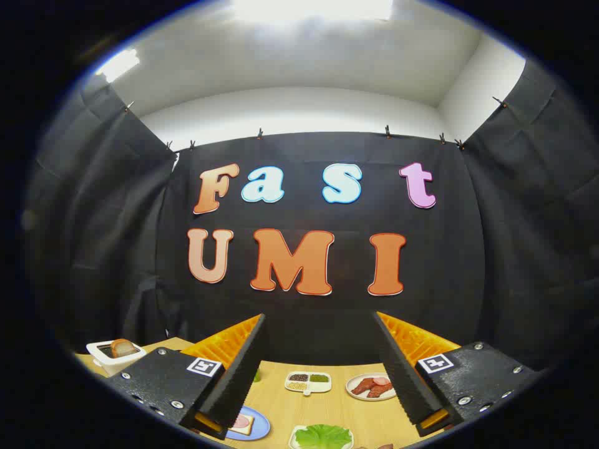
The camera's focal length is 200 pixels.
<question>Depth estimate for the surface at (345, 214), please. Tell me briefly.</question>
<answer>Around 90.4 centimetres.</answer>
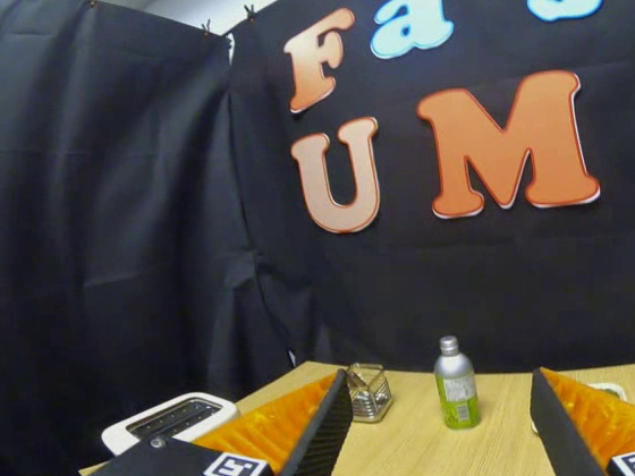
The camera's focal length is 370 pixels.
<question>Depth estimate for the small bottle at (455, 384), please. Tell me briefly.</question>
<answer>Around 51.2 centimetres.</answer>
